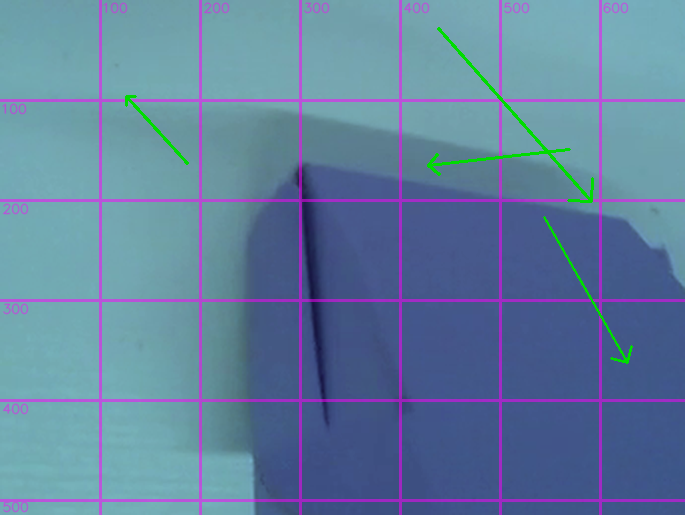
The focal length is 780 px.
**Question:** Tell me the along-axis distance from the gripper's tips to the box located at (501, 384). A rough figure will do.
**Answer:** 9 centimeters

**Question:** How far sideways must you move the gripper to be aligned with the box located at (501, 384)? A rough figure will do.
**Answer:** Right by 4 centimeters

